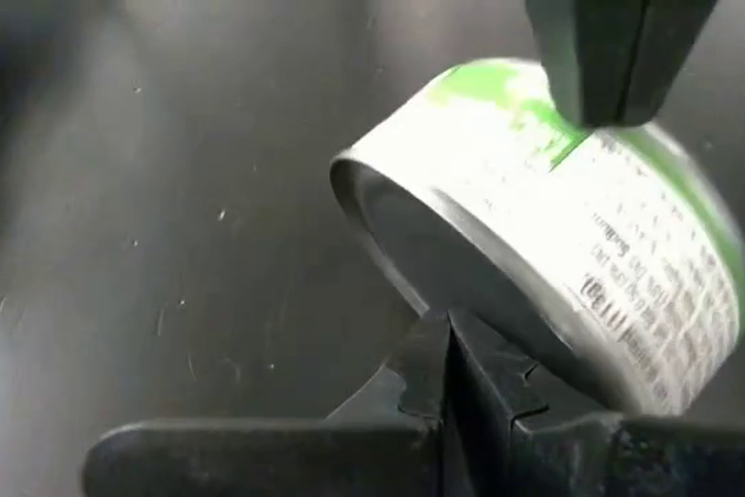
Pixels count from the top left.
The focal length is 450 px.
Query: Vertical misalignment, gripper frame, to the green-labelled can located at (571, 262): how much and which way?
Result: Up: 1.1 inches
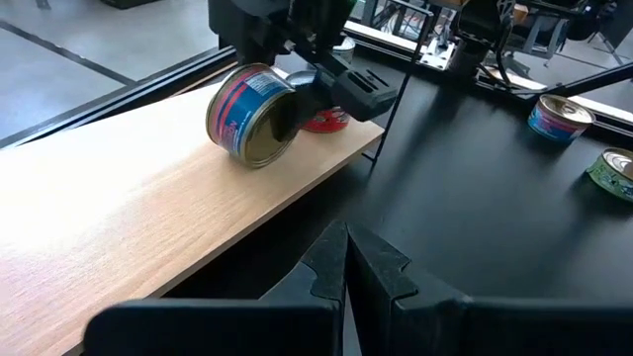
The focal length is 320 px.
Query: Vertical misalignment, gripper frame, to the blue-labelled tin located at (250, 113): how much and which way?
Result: Up: 0.7 inches
